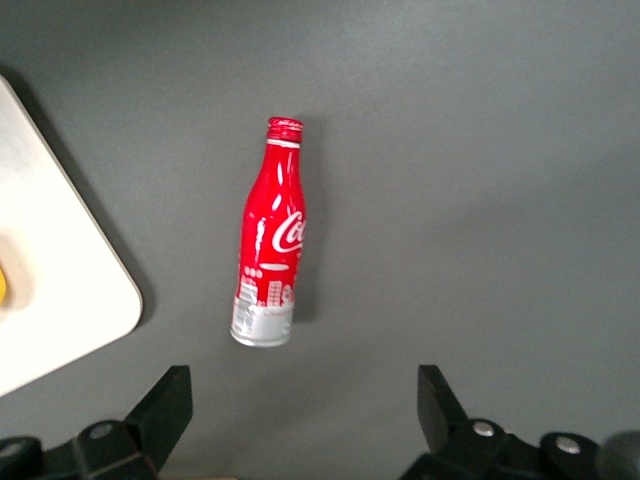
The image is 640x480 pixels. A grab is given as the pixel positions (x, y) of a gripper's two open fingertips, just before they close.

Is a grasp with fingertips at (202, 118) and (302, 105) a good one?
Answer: No

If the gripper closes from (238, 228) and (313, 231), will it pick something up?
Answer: Yes

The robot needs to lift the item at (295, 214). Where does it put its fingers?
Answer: [[232, 225], [317, 236]]

